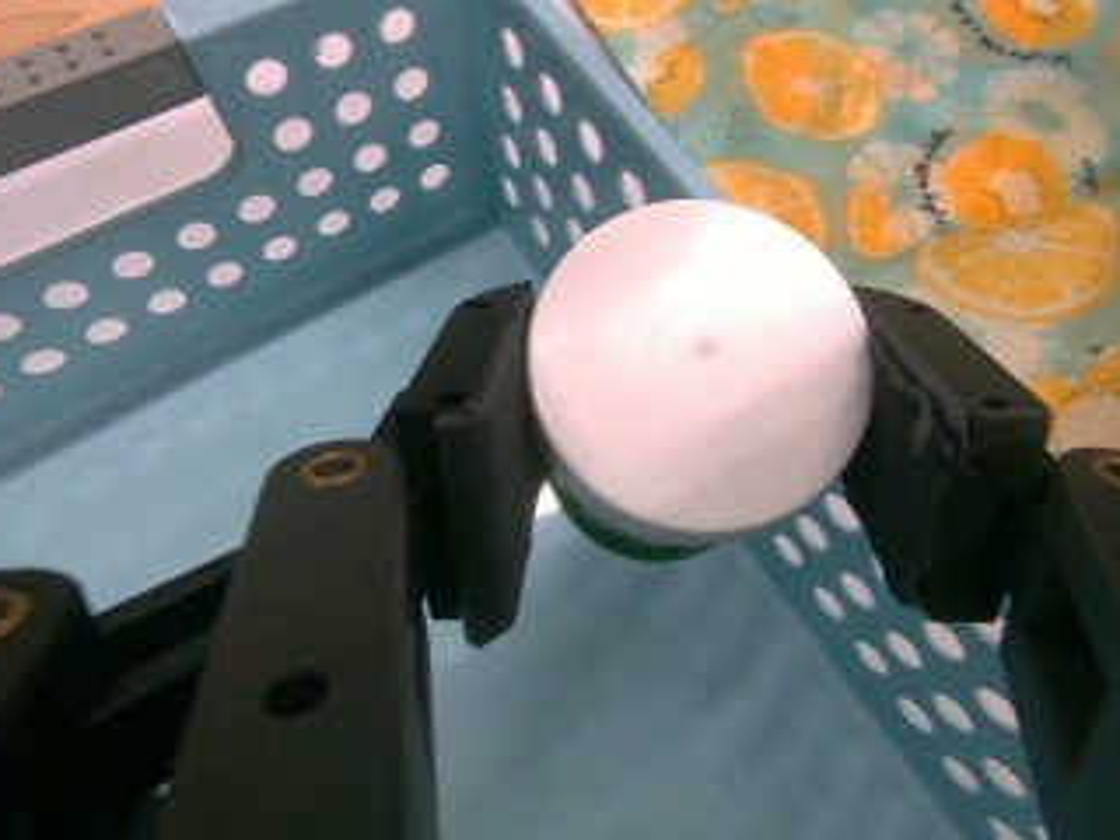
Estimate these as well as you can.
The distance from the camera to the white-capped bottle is 8.0 centimetres.
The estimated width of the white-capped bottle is 3.8 centimetres.
